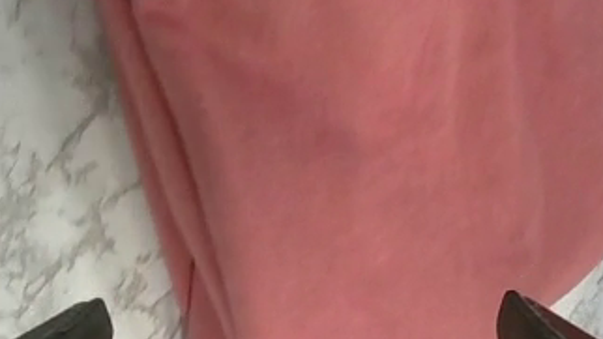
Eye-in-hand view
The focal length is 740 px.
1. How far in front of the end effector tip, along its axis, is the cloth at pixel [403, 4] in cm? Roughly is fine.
It's 9 cm.
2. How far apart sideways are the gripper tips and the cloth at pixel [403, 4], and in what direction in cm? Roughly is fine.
About 3 cm to the right, I think.
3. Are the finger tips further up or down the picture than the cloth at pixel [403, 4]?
In the picture, the finger tips appear further down.
